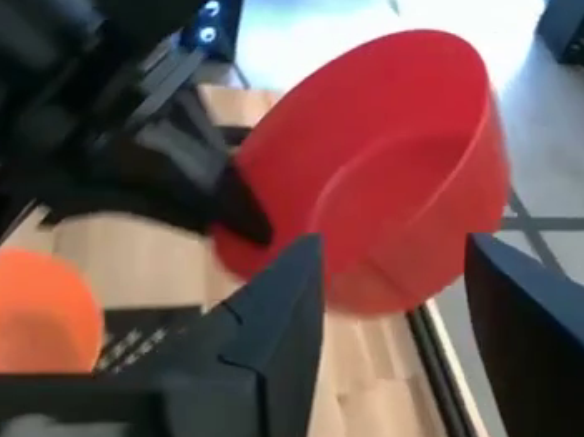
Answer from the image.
TCP approach distance the red mini bowl at (370, 158) (inches) ... 5
